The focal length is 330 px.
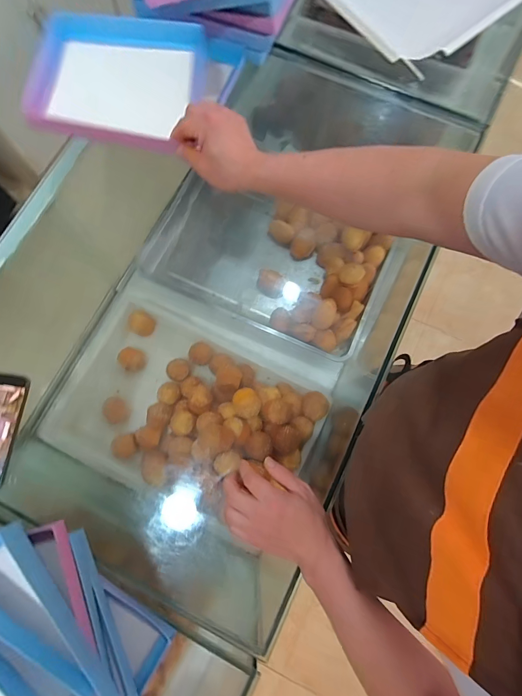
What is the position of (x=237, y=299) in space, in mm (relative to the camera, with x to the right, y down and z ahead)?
(-64, -123, 890)

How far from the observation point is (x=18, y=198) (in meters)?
1.718

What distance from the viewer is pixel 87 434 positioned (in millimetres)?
745

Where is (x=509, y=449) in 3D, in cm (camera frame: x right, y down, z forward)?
(15.7, 6.6, 21.1)

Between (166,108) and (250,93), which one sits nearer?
(166,108)

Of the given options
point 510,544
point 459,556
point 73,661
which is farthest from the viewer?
point 73,661

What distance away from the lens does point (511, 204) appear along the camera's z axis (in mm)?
288

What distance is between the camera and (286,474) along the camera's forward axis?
16.52 inches

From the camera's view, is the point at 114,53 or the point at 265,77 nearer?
the point at 114,53

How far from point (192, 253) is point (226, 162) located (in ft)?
1.624

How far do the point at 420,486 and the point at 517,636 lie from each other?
0.103 metres

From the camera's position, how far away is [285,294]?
2.917ft

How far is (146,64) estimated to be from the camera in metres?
0.589

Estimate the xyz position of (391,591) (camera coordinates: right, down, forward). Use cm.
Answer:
(11.5, 21.7, 28.1)

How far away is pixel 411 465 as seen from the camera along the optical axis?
0.285m

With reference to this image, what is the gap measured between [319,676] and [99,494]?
3.723 feet

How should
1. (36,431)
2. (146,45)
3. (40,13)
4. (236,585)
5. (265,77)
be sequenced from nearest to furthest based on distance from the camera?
1. (146,45)
2. (236,585)
3. (36,431)
4. (265,77)
5. (40,13)

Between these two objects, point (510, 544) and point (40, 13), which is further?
point (40, 13)

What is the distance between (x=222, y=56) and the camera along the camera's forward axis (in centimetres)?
64.3

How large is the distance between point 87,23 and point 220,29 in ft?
0.692

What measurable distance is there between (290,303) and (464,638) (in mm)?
753

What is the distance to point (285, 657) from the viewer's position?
114.8 cm

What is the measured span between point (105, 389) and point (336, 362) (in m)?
0.570
